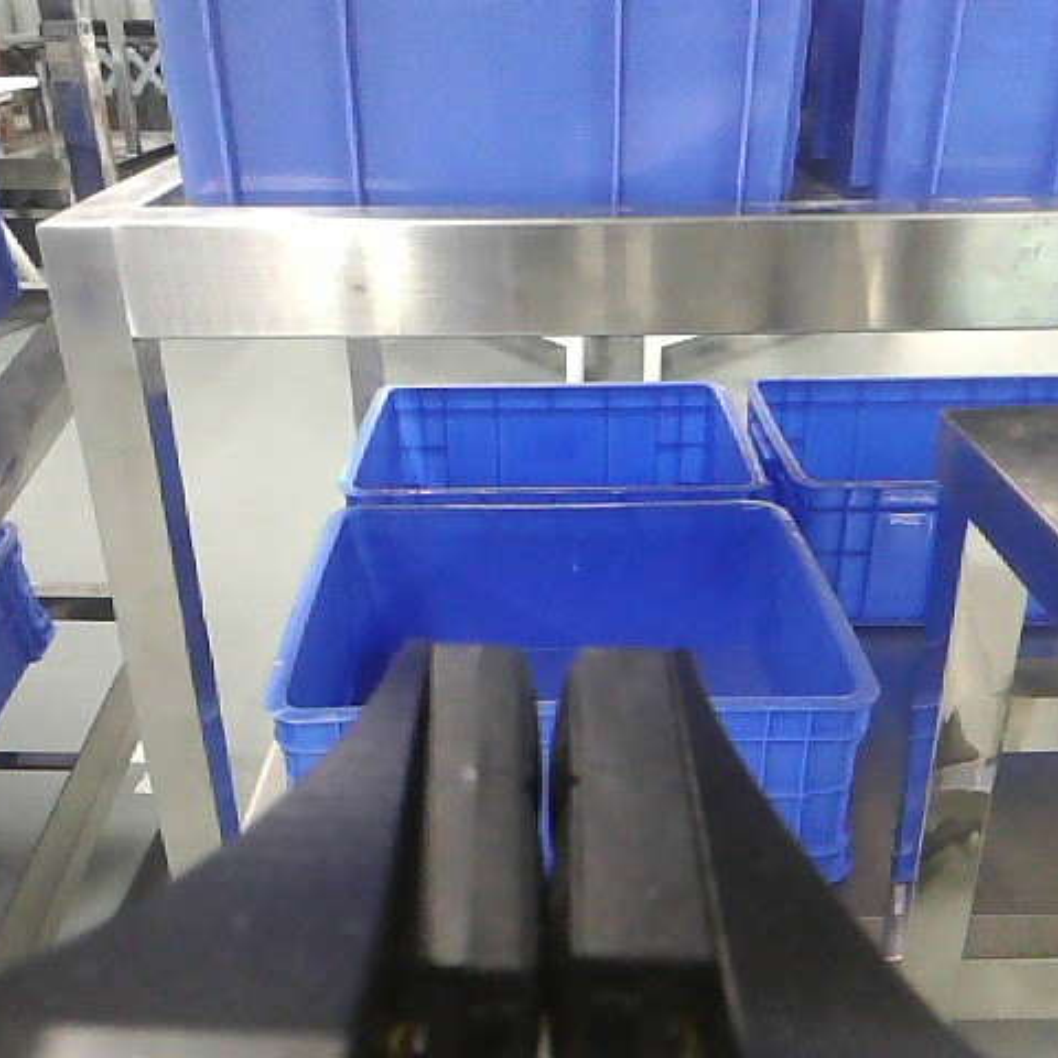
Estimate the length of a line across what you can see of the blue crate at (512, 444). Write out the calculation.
Actual span ≈ 42.8 cm
Edges: (355, 446), (743, 442)
Apparent span = sqrt((743 - 355)^2 + (446 - 442)^2) = 388 px
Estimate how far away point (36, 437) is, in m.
1.049
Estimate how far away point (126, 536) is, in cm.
60.7
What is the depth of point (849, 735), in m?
0.776
